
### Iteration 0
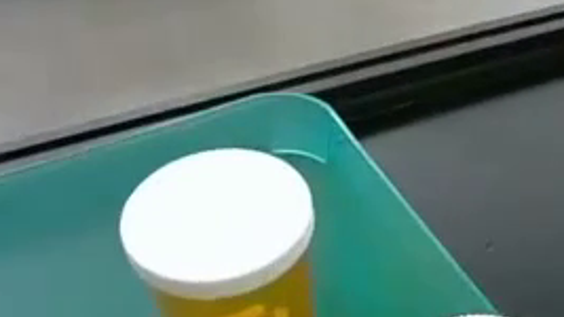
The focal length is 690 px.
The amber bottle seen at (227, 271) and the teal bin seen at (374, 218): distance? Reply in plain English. The real-world distance between the amber bottle seen at (227, 271) and the teal bin seen at (374, 218) is approximately 4.7 cm.

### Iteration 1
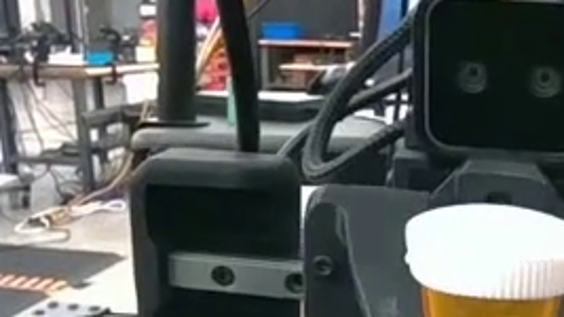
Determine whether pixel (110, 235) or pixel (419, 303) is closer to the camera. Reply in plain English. Looking at pixel (110, 235) and pixel (419, 303), the camera sits closer to pixel (419, 303).

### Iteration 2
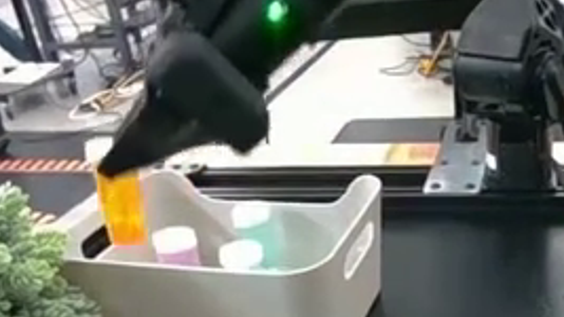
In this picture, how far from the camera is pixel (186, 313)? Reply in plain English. The camera sees pixel (186, 313) at a depth of 41.5 cm.
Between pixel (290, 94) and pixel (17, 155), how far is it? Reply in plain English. A string stretched from pixel (17, 155) to pixel (290, 94) would measure 134.2 cm.
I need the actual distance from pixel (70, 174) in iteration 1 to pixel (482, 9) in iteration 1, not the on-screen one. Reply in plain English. As the crow flies, pixel (70, 174) in iteration 1 to pixel (482, 9) in iteration 1 is 441.1 cm.
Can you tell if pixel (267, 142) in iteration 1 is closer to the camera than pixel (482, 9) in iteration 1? Nope

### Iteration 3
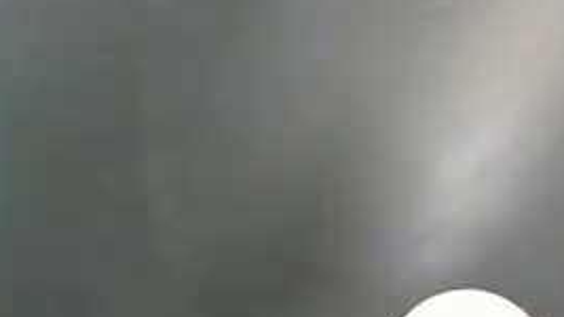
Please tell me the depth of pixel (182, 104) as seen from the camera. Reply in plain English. In this image, the depth of pixel (182, 104) is roughly 25.6 cm.
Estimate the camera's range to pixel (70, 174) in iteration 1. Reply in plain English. Pixel (70, 174) in iteration 1 has a depth from the camera of 439.1 cm.
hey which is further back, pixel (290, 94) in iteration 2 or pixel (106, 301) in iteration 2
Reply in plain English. Of the pair pixel (290, 94) in iteration 2 and pixel (106, 301) in iteration 2, the one farther out is pixel (290, 94) in iteration 2.

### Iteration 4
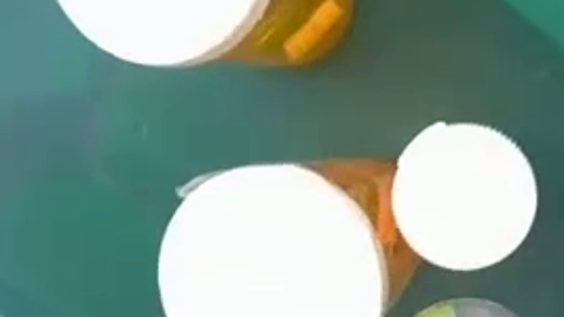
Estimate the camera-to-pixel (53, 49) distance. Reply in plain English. The camera is separated from pixel (53, 49) by 20.0 cm.
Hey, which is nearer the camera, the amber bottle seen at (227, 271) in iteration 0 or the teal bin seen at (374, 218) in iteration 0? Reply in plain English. Of the amber bottle seen at (227, 271) in iteration 0 and the teal bin seen at (374, 218) in iteration 0, the shallower in depth is the amber bottle.
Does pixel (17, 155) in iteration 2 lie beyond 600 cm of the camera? Nope
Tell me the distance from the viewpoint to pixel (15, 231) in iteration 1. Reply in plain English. The estimated depth of pixel (15, 231) in iteration 1 from the camera is 370.0 cm.
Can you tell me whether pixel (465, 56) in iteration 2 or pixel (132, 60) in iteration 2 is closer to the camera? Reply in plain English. Checking pixel (465, 56) in iteration 2 against pixel (132, 60) in iteration 2, the one with less depth is pixel (465, 56) in iteration 2.
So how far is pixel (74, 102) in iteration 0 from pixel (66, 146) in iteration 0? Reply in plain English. As the crow flies, pixel (74, 102) in iteration 0 to pixel (66, 146) in iteration 0 is 156.9 cm.
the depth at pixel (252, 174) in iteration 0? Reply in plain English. The distance between the lens and pixel (252, 174) in iteration 0 is 17.7 cm.
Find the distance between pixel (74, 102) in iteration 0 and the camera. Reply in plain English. The camera sees pixel (74, 102) in iteration 0 at a depth of 178.9 cm.
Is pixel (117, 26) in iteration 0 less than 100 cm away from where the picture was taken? Nope
